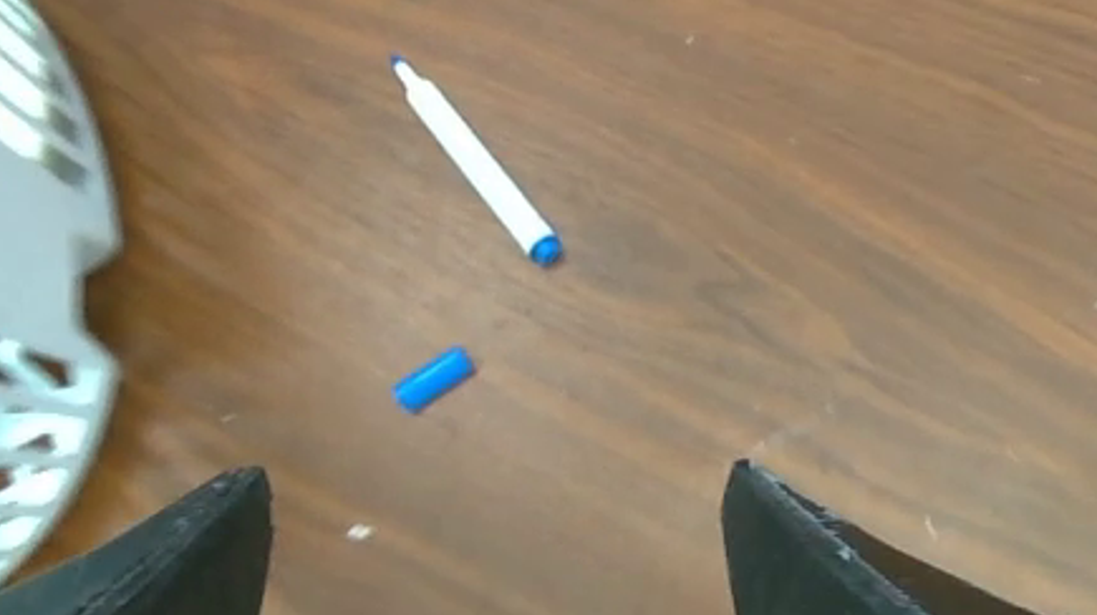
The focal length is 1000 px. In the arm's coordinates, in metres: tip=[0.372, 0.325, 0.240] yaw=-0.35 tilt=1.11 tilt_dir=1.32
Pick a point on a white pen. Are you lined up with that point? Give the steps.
White pen: at (485, 175)
Going straight down, the gripper lands at: (623, 552)
Gap right in the image ≈ -0.049 m
Gap up in the image ≈ 0.147 m
Image right, in the arm's axes = (cos(yaw), sin(yaw)) = (cos(-0.35), sin(-0.35)) = (0.939, -0.343)
Image up, in the arm's axes = (-sin(yaw), cos(yaw)) = (0.343, 0.939)
Move = gap right × image right + gap up × image up = -0.049 × (0.939, -0.343) + 0.147 × (0.343, 0.939) = (0.004, 0.155) m
New position = tip + move = (0.372, 0.325) + (0.004, 0.155) = (0.376, 0.480) m
Length of the move = √(0.004² + 0.155²) = 0.155 m
Lined up (within 0.02 m)? 0.155 ≥ 0.02, so no
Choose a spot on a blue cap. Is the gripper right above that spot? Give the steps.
Blue cap: at (440, 376)
Going straight down, the gripper lands at: (623, 552)
Gap right in the image ≈ -0.068 m
Gap up in the image ≈ 0.066 m
Image right, in the arm's axes = (cos(yaw), sin(yaw)) = (cos(-0.35), sin(-0.35)) = (0.939, -0.343)
Image up, in the arm's axes = (-sin(yaw), cos(yaw)) = (0.343, 0.939)
Move = gap right × image right + gap up × image up = -0.068 × (0.939, -0.343) + 0.066 × (0.343, 0.939) = (-0.041, 0.085) m
New position = tip + move = (0.372, 0.325) + (-0.041, 0.085) = (0.331, 0.410) m
Length of the move = √((-0.041)² + 0.085²) = 0.094 m
Lined up (within 0.02 m)? 0.094 ≥ 0.02, so no
